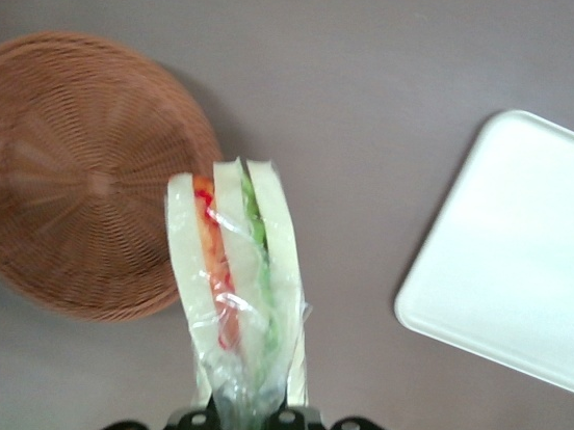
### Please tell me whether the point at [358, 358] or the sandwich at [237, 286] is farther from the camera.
the point at [358, 358]

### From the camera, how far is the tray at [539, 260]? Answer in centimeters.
43.6 cm

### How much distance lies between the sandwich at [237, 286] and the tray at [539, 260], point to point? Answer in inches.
16.4 in

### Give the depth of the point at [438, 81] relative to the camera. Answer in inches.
15.9 in

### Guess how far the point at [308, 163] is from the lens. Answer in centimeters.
43.8 cm

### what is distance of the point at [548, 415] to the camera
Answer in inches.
19.0 in

